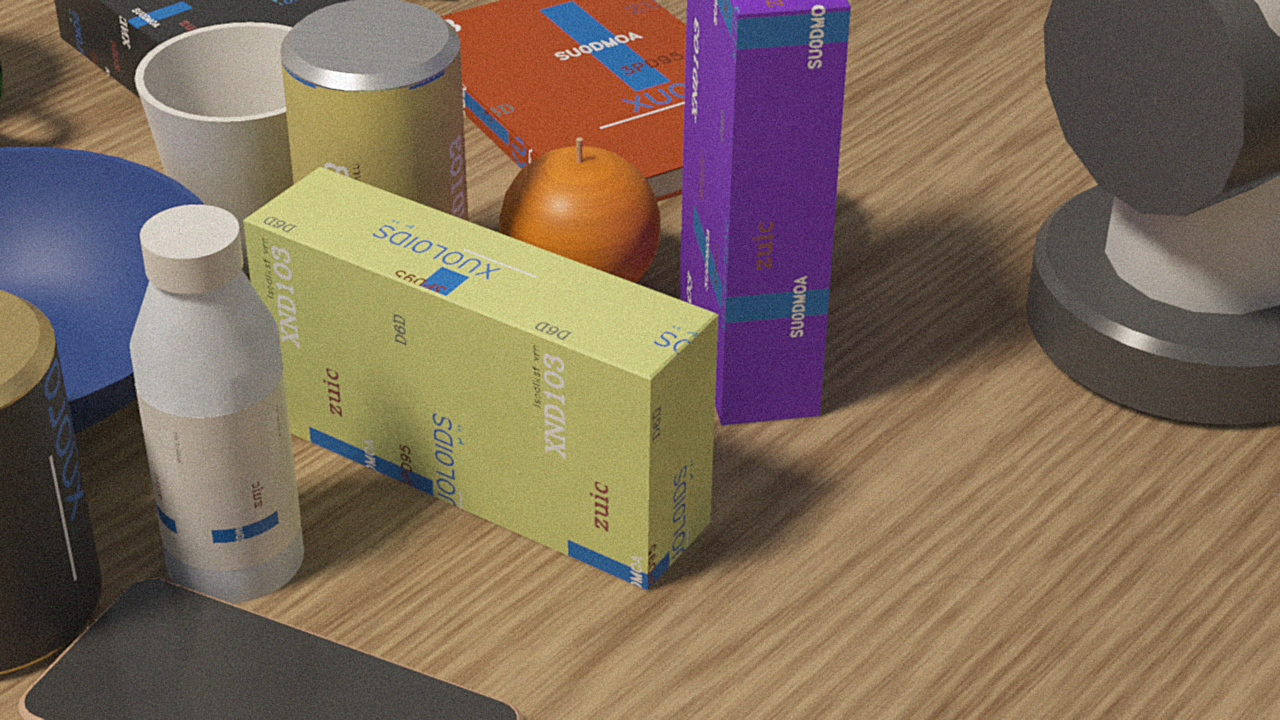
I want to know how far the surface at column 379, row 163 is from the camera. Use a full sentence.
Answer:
Along the camera's viewing axis, the surface at column 379, row 163 is 783 mm out.
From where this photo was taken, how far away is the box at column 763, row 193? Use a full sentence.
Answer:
The camera depth at the box at column 763, row 193 is 741 mm.
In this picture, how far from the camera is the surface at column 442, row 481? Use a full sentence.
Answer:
The estimated depth of the surface at column 442, row 481 from the camera is 760 mm.
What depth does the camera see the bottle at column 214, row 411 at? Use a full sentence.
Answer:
The camera's distance to the bottle at column 214, row 411 comes out to 674 mm.
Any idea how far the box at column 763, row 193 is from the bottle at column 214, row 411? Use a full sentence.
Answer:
Between the box at column 763, row 193 and the bottle at column 214, row 411, the distance is 203 mm.
